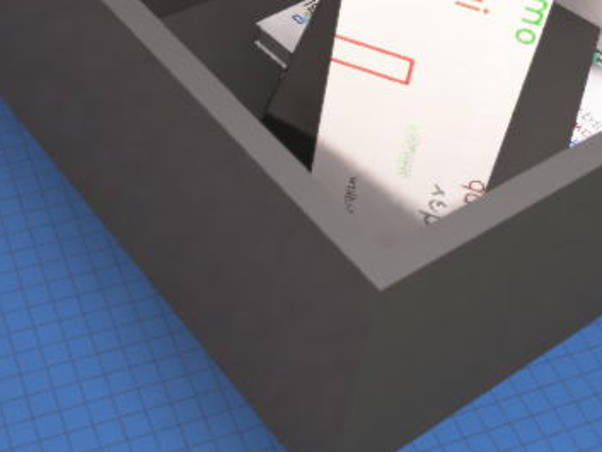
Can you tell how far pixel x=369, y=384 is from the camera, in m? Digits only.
0.326
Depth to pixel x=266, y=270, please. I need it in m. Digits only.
0.336
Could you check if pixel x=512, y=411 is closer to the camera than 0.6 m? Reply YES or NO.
YES
